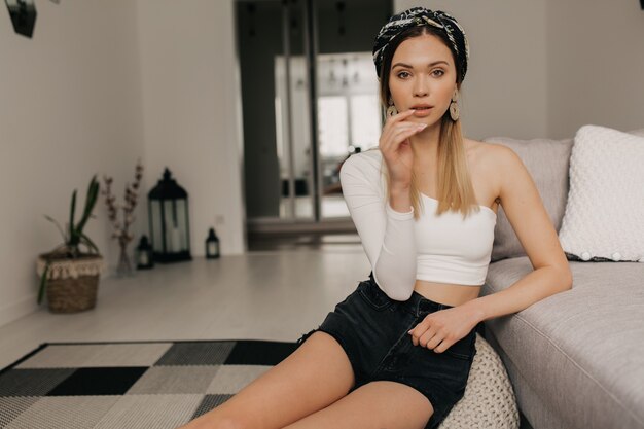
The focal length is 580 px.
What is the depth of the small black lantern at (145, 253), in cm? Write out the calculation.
Opposite edges: (143, 234), (146, 269)
Actual size: about 27.4 cm
Size in pixels = sqrt((146 - 143)^2 + (269 - 234)^2) = 35 px
Depth = focal length * actual size / size in pixels = 580 * 27.4 / 35 = 454.1 cm
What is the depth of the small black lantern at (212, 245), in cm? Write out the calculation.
Opposite edges: (212, 227), (212, 259)
Actual size: about 28.2 cm
Size in pixels = 259 - 227 = 32 px
Depth = focal length * actual size / size in pixels = 580 * 28.2 / 32 = 511.1 cm
